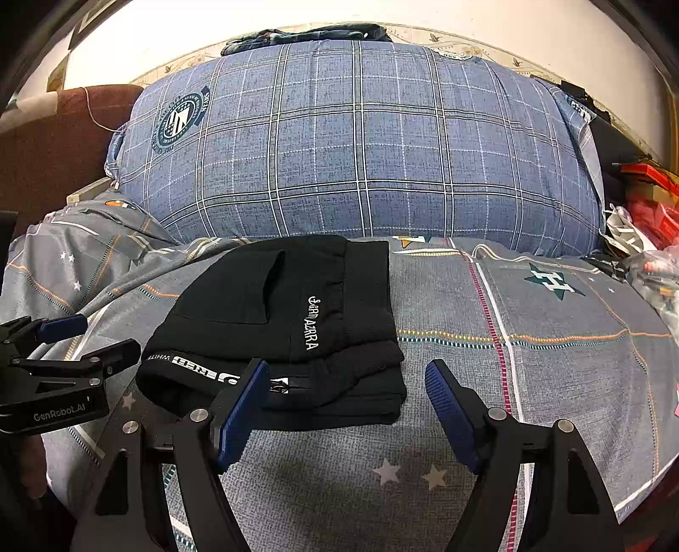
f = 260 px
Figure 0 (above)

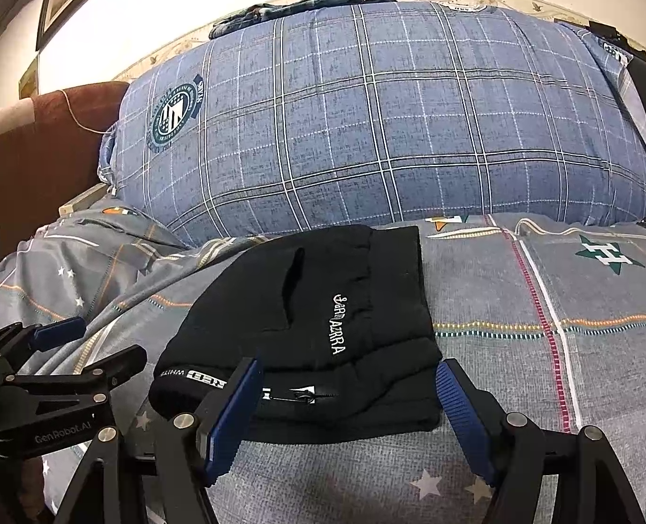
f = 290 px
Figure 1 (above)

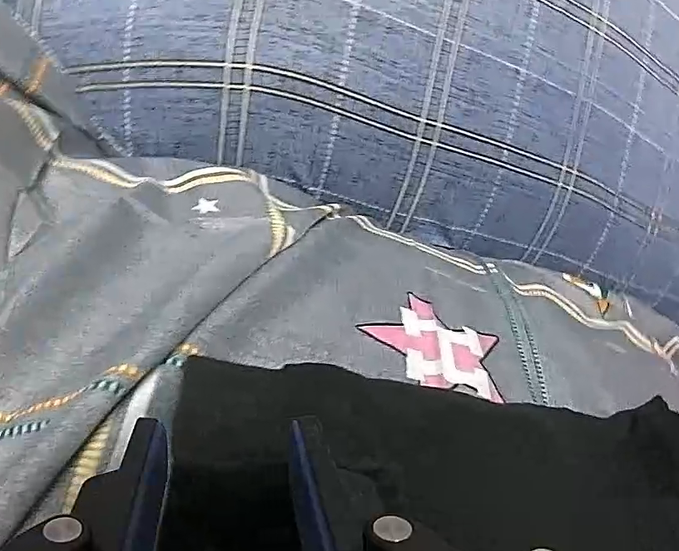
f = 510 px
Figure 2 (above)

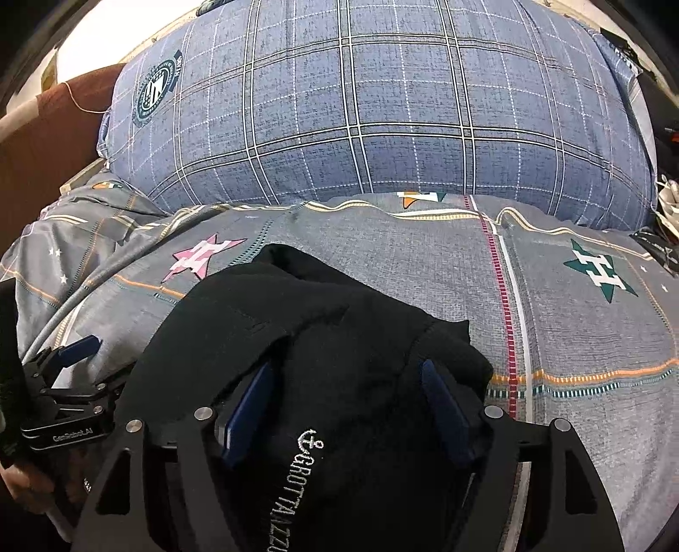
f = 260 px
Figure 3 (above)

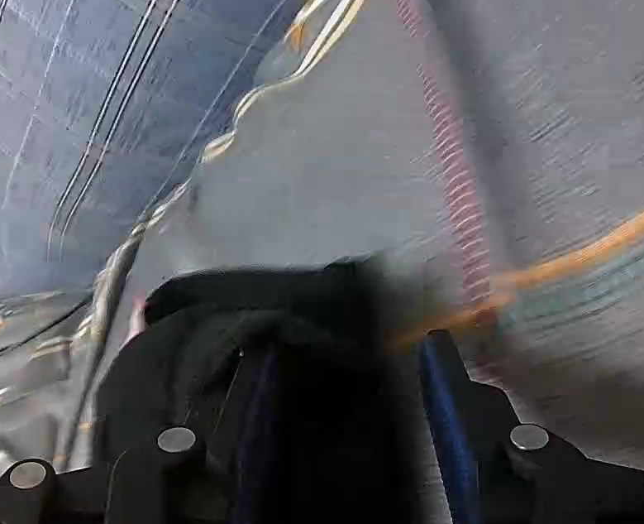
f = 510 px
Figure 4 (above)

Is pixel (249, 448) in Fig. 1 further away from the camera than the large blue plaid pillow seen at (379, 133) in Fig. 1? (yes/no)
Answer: No.
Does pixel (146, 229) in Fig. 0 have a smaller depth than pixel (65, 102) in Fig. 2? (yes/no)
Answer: No.
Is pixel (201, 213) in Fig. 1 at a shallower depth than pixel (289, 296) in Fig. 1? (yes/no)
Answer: No.
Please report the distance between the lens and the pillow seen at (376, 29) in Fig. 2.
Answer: 35.5 centimetres.
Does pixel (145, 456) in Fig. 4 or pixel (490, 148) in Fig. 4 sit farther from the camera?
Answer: Pixel (490, 148) in Fig. 4.
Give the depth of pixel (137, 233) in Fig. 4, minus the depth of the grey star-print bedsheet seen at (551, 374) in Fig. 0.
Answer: 32.7 centimetres.
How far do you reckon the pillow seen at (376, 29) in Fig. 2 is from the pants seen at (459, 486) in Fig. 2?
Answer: 31.7 centimetres.
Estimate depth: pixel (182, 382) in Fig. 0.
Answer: 12.9 centimetres.
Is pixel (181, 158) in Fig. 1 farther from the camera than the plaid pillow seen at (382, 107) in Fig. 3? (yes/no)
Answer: Yes.
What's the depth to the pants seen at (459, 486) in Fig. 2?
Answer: 17.2 centimetres.
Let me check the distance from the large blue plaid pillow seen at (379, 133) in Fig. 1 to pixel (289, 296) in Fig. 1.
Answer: 33.1 centimetres.
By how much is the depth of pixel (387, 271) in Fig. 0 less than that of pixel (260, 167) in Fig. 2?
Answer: 16.1 centimetres.
